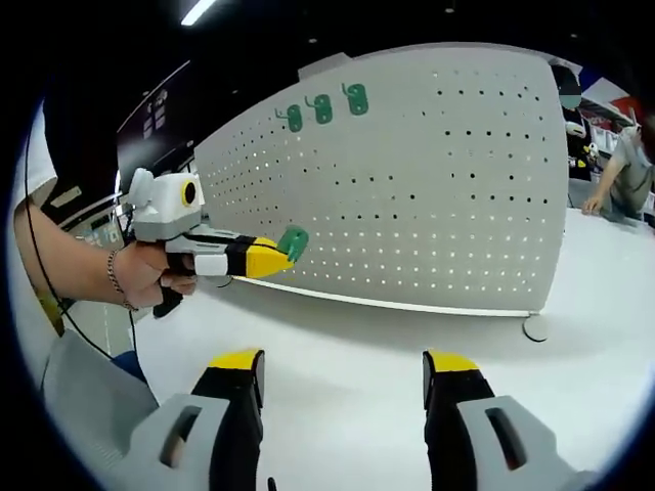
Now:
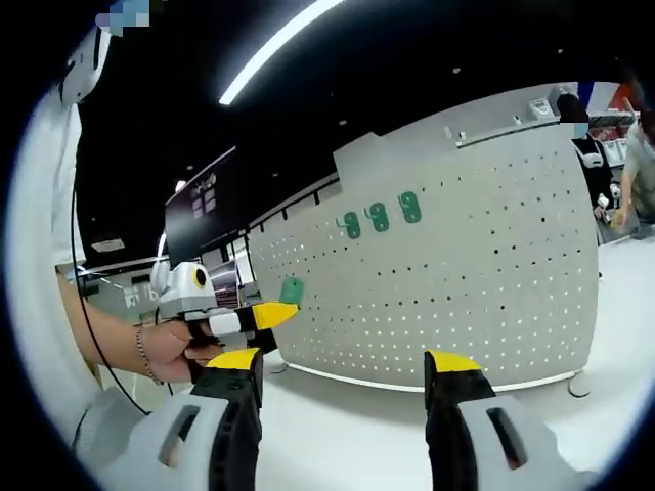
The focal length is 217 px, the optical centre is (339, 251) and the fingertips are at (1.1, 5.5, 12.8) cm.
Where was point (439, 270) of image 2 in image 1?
[386, 186]
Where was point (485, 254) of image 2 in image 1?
[438, 172]
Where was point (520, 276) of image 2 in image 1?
[475, 208]
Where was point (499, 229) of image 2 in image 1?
[458, 152]
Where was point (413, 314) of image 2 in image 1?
[356, 229]
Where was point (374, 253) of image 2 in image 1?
[316, 149]
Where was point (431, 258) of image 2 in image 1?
[377, 162]
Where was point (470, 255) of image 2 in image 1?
[420, 169]
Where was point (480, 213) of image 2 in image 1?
[437, 130]
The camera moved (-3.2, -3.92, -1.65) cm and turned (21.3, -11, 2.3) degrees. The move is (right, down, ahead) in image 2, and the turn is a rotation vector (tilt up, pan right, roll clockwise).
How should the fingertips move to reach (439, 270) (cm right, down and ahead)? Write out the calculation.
In image 1: (386, 186)
Lens distortion: too large to triangulate
Depth by eye ~ 27.8 cm
Right of the camera ~ 13.9 cm
Down from the camera ~ 2.7 cm
Offset = (right, down, depth) - fingertips = (13.9, 2.7, 27.8) - (1.1, 5.5, 12.8) = (12.8, -2.8, 15.0) cm
Between the fingers? no
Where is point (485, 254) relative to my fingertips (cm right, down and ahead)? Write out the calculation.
In image 1: (438, 172)
Lens distortion: too large to triangulate
Depth by eye ~ 23.6 cm
Right of the camera ~ 19.0 cm
Down from the camera ~ 0.4 cm
Offset = (right, down, depth) - fingertips = (19.0, 0.4, 23.6) - (1.1, 5.5, 12.8) = (17.9, -5.1, 10.8) cm
Between the fingers? no
